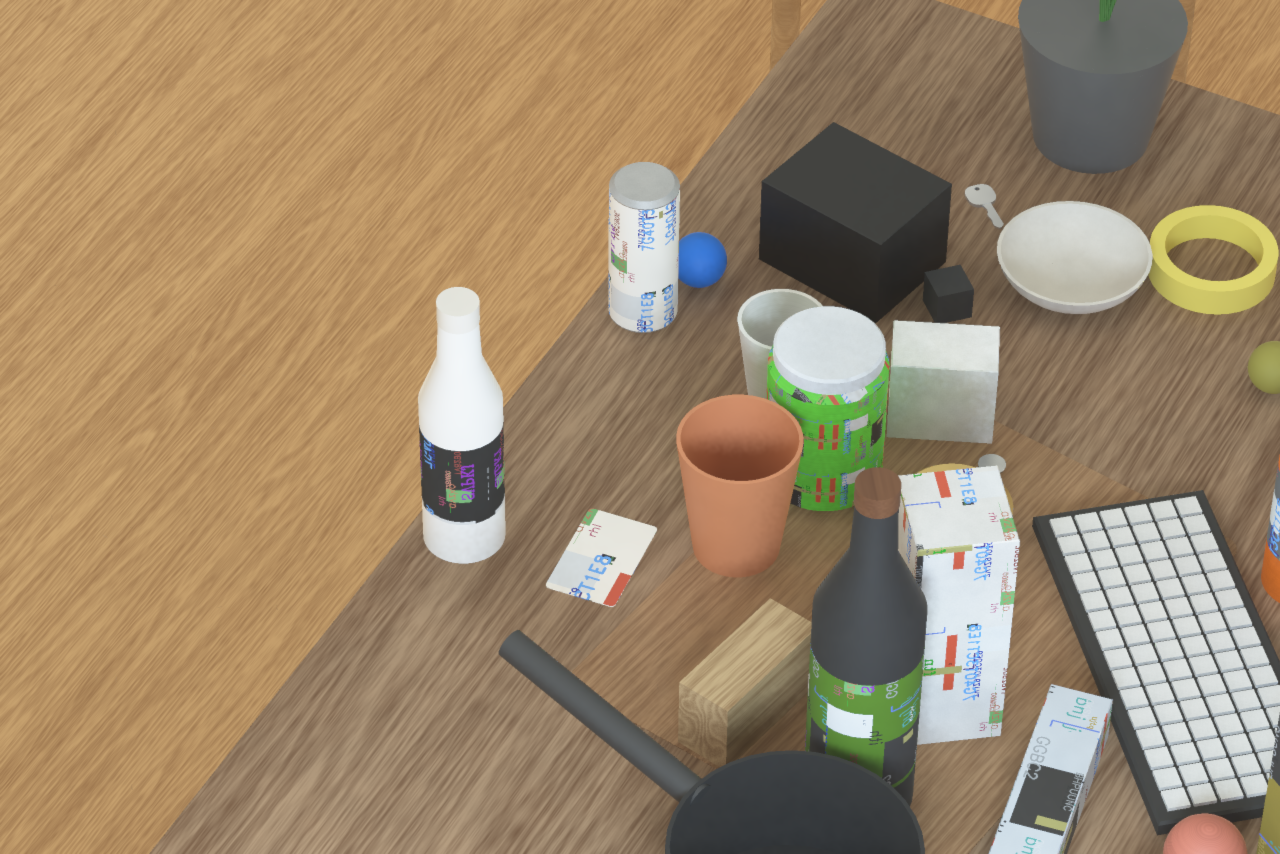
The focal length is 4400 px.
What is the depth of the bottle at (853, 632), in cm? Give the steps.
Actual size ~ 7.4 cm
Edges: (811, 630), (924, 638)
Size in the image = sqrt((924 - 811)**2 + (638 - 630)**2) = 113 px
Distance = focal length * actual size / size in the image = 4400 * 7.4 / 113 = 288.1 cm
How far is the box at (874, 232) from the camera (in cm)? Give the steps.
Actual size ~ 15.4 cm
Edges: (769, 175), (939, 267)
Size in the image = sqrt((939 - 769)**2 + (267 - 175)**2) = 193 px
Distance = focal length * actual size / size in the image = 4400 * 15.4 / 193 = 351.1 cm
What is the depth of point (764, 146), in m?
3.520
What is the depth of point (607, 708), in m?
2.943
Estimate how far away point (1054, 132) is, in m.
3.478
